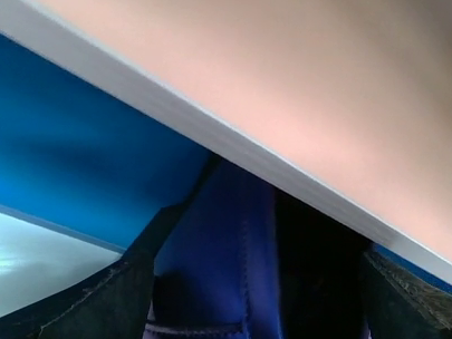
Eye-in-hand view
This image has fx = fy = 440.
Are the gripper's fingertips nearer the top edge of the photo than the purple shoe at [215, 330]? Yes.
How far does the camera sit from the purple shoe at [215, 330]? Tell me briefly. The depth is 0.127 m.
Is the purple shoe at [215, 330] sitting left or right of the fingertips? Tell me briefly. From what I can see, left.
